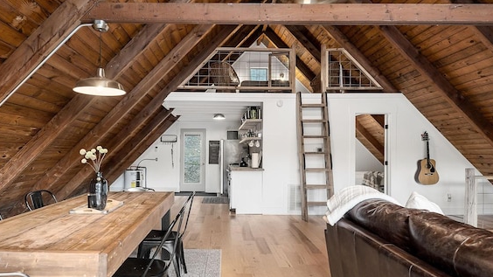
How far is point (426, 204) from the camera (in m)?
1.979
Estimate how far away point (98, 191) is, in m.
2.369
